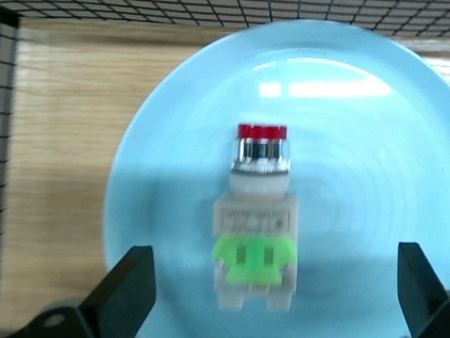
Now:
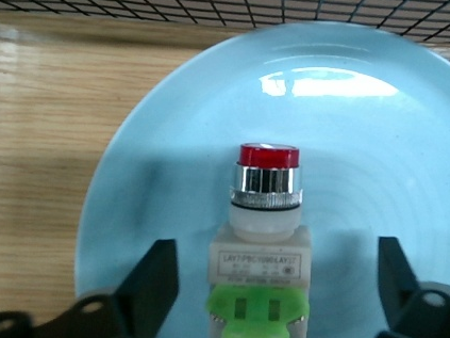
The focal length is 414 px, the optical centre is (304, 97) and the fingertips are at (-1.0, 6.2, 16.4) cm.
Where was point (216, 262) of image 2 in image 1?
[220, 218]
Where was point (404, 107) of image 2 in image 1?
[377, 91]
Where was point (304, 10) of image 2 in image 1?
[288, 10]
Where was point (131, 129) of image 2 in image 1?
[145, 115]
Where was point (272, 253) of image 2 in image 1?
[266, 209]
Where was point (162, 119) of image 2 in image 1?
[171, 106]
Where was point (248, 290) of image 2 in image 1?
[247, 240]
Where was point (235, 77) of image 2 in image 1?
[232, 68]
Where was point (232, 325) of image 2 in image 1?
[234, 269]
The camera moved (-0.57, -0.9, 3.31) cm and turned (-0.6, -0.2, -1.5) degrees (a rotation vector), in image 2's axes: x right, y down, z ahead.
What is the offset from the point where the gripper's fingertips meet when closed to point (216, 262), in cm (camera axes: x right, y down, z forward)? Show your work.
Same point in image 1: (220, 218)
Lens distortion: small
Corrected for the turn = (220, 218) rotated by (0.6, 0.2, 1.5) degrees = (219, 211)
Parallax in y = 211 − 262 = -51 px
Pixels from centre = 211 − 97 = 114 px
Depth = (focal length × move down − pixels from centre × move ahead) ÷ parallax = (414 × (-0.9) − 114 × 3.31) ÷ (-51) = (-372.6 − 377.34) ÷ (-51) = -749.94 ÷ (-51) = 14.7 cm
Right of the camera = (x − centre x) × depth ÷ focal length = (216 − 304) × 14.7 ÷ 414 = -3.1 cm
Down from the camera = (y − centre y) × depth ÷ focal length = (262 − 97) × 14.7 ÷ 414 = 5.9 cm
Offset = (right, down, depth) − fingertips = (-3.1, 5.9, 14.7) − (-1.0, 6.2, 16.4) = (-2.1, -0.3, -1.7) cm
Is that point where the fingertips would close? maybe
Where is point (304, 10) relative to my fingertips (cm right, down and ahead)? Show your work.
Same point in image 1: (288, 10)
Lens distortion: small, but there's too little parallax to triangulate reliably
Depth ≈ 16.6 cm
Right of the camera = (x − centre x) × depth ÷ focal length = (304 − 304) × 16.6 ÷ 414 = 0.0 cm
Down from the camera = (y − centre y) × depth ÷ focal length = (10 − 97) × 16.6 ÷ 414 = -3.5 cm
Offset = (right, down, depth) − fingertips = (0.0, -3.5, 16.6) − (-1.0, 6.2, 16.4) = (1.0, -9.7, 0.2) cm
Is that point where the fingertips would close? no
